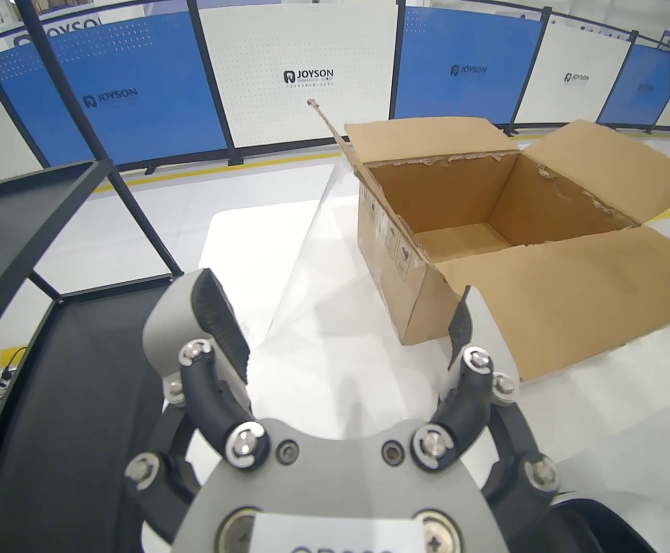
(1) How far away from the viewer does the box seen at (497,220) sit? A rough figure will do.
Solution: Estimated at 52cm.
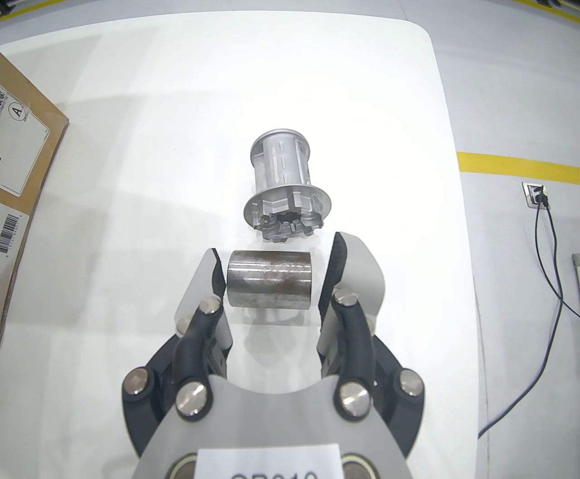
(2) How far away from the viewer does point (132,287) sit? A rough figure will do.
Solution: Estimated at 17cm.
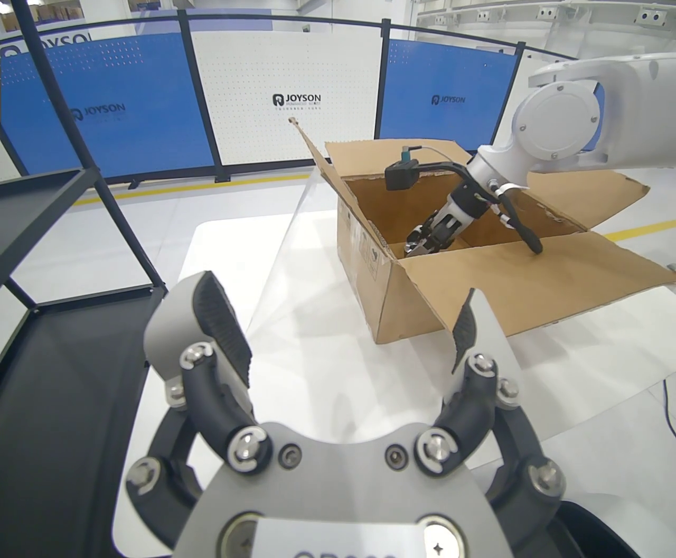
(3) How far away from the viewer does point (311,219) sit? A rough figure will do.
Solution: Estimated at 64cm.
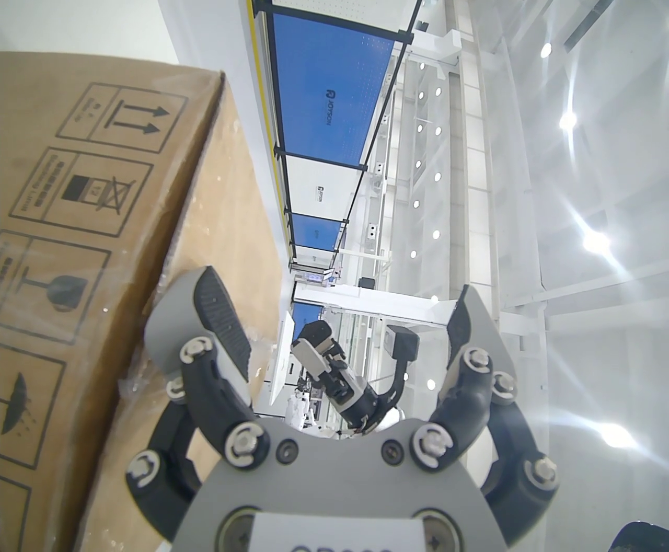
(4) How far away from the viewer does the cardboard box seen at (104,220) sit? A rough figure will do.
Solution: Estimated at 8cm.
